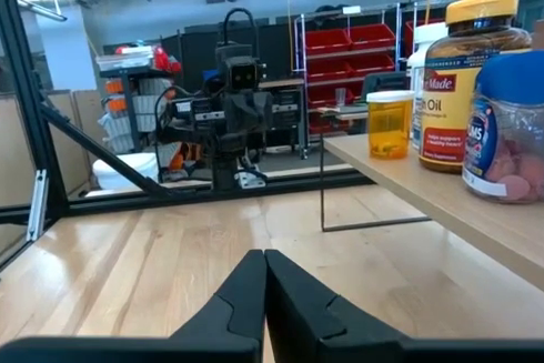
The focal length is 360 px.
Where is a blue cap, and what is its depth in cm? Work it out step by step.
Pixel: (520, 78)
Endpoints: (520, 53), (520, 103)
Span in the image = 103 - 53 = 50 px
Real span ≈ 3.0 cm
Depth = focal length × real span / span in the image = 360 × 3.0 / 50 = 21.6 cm
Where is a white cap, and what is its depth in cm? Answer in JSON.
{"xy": [392, 96], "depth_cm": 35.1}
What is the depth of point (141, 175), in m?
0.739
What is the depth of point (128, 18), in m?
4.184
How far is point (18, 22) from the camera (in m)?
0.650
